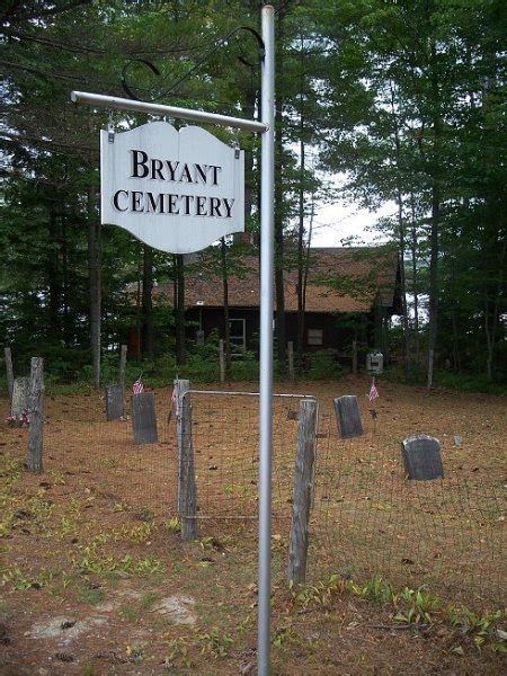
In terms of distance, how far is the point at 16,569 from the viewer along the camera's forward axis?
512 cm

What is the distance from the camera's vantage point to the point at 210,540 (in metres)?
5.61

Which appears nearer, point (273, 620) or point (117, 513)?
point (273, 620)

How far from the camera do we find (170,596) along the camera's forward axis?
4.66 meters

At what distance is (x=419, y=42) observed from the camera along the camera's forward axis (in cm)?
1881

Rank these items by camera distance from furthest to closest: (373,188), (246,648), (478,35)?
1. (373,188)
2. (478,35)
3. (246,648)

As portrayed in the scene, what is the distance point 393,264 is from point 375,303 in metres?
2.17

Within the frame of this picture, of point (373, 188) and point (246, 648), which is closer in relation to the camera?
point (246, 648)

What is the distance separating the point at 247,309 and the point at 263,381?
28.7m

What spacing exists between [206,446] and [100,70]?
238 inches

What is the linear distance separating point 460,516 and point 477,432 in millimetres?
6065

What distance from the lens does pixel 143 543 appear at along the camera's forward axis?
223 inches

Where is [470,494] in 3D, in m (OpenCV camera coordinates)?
(2.20, 1.58, 7.60)

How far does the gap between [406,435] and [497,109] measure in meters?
9.05

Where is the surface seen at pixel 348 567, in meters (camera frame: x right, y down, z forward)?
(0.63, 1.53, 5.00)

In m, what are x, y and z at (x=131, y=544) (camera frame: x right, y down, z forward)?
(-0.92, 1.56, 5.65)

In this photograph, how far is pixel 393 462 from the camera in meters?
9.18

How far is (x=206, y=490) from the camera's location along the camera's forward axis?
7293 millimetres

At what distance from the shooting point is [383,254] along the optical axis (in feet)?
79.3

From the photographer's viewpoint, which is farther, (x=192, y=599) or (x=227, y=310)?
(x=227, y=310)

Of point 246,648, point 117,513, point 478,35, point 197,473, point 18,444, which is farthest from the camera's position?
point 478,35

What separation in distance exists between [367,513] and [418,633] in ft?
8.29

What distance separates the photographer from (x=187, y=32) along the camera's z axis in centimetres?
1126
